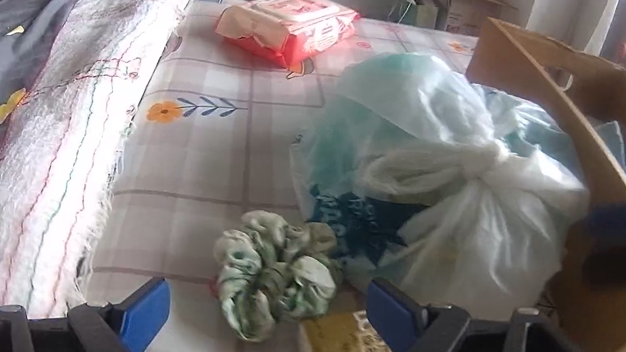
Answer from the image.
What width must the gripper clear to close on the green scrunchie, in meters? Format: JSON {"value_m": 0.079}
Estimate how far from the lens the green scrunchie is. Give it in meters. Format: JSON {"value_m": 0.242}
